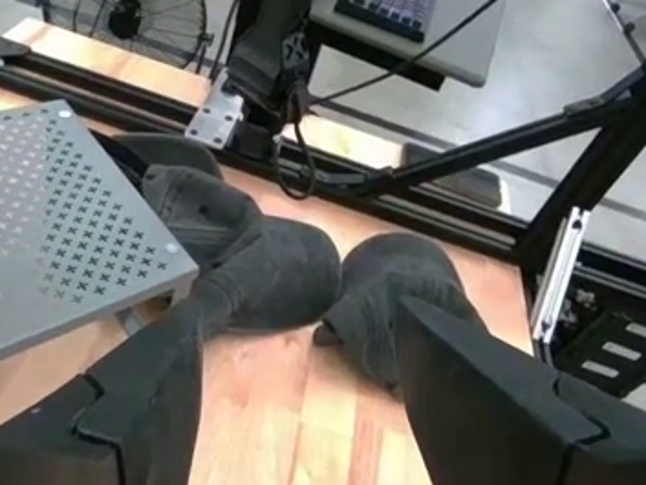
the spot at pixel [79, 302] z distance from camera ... 37 cm.
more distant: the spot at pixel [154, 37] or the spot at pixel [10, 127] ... The spot at pixel [154, 37].
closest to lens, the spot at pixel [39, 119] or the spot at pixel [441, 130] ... The spot at pixel [39, 119].
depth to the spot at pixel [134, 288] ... 39 cm.
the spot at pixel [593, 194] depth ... 69 cm.
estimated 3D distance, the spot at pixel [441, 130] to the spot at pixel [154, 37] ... 140 cm.
